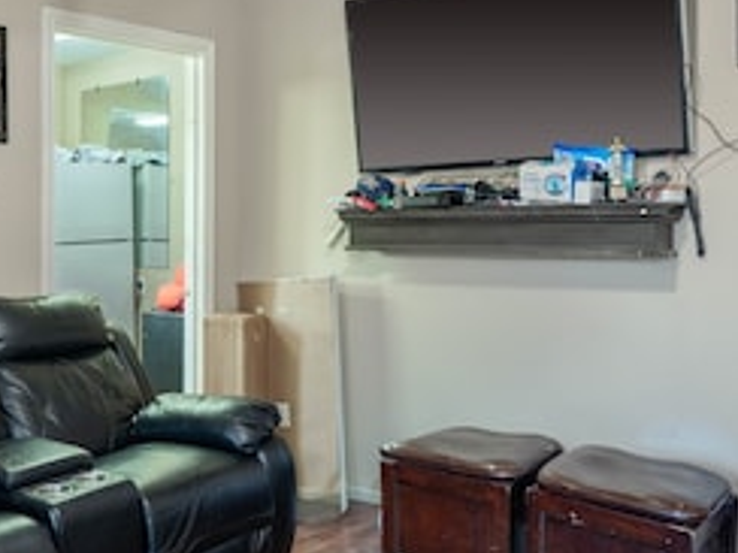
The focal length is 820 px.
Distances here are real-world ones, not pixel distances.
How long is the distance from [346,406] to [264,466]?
1.14m

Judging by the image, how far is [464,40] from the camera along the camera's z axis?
3.36 metres

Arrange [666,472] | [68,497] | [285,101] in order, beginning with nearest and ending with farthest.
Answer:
1. [68,497]
2. [666,472]
3. [285,101]

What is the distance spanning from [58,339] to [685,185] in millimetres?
2227

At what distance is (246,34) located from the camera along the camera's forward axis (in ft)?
13.7

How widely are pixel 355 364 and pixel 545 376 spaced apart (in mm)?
874

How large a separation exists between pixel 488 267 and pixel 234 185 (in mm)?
1399

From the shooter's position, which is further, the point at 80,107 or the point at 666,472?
the point at 80,107

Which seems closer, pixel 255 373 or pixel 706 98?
pixel 706 98

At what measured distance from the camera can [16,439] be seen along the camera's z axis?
252 cm

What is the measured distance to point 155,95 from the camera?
5.70 meters

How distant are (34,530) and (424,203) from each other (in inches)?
79.8

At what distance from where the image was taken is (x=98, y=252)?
4650 millimetres

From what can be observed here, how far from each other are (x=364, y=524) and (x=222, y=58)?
2.30 m

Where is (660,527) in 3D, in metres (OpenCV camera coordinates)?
(0.77, 0.70, 2.61)

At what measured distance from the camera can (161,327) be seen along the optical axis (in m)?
4.80

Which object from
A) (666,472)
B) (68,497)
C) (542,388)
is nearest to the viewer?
(68,497)

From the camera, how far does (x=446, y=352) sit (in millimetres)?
3633

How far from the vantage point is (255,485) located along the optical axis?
2747mm

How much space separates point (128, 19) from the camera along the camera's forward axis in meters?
3.50

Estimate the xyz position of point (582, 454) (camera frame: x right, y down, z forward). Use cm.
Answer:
(65, 58, 298)

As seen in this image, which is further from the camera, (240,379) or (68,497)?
(240,379)

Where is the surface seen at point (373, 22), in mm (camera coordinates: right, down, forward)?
(-10, -1086, 3554)
